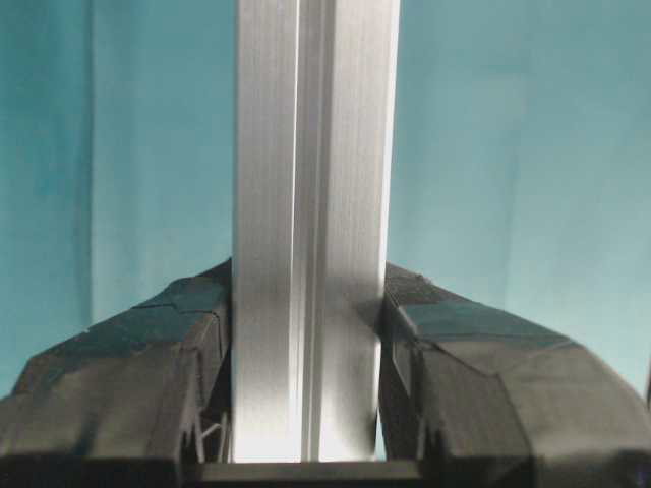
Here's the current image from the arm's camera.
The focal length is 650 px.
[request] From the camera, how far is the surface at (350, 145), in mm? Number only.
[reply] 117
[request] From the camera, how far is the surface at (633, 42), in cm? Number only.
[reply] 50.8
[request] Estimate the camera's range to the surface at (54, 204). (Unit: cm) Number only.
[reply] 51.7
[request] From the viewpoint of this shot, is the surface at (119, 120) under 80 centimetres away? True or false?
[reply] True
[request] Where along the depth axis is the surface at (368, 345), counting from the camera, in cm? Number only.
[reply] 12.4
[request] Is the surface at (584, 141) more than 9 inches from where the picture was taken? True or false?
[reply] True
